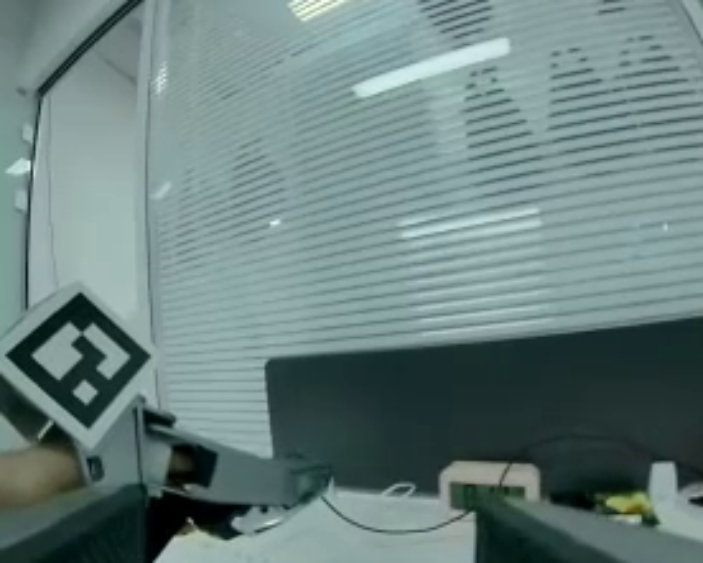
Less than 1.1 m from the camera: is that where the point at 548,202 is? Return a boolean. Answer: true
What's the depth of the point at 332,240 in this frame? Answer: 72.8 cm
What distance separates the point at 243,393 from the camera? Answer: 76.4 cm
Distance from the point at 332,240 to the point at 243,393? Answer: 37.0 cm
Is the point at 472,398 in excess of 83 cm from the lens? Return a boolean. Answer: false
